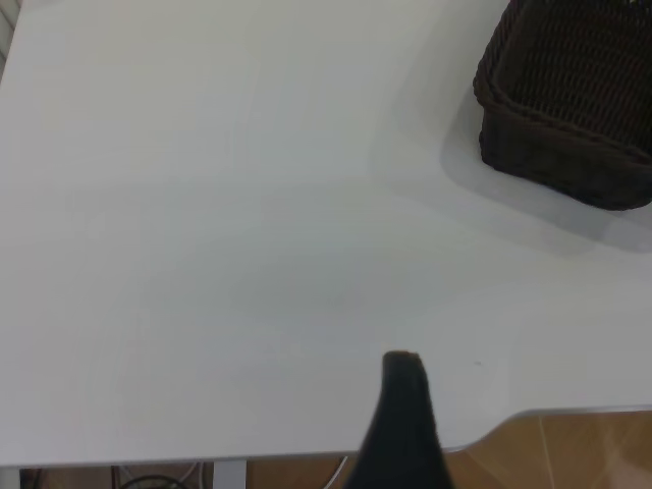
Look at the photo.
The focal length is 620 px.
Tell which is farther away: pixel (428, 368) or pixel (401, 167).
pixel (401, 167)
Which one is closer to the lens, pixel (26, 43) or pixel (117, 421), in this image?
pixel (117, 421)
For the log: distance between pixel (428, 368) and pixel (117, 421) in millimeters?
235
